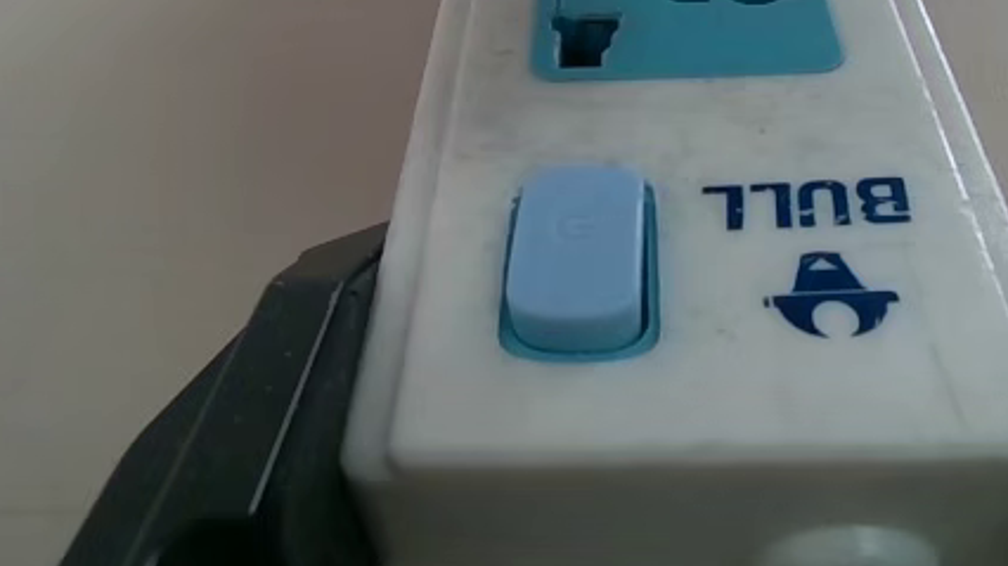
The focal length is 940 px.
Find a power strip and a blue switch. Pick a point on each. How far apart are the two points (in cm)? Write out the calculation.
Power strip: pixel (765, 377), depth ≈ 7.0 cm
Blue switch: pixel (576, 278), depth ≈ 7.3 cm
Difference across the image ≈ 1.6 cm
Depth difference = 7.3 − 7.0 = 0.3 cm
Distance = √(difference across the image² + depth difference²) = √(1.6² + 0.3²) = 1.6 cm
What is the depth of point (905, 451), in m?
0.066
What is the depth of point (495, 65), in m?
0.098
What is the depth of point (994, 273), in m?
0.075
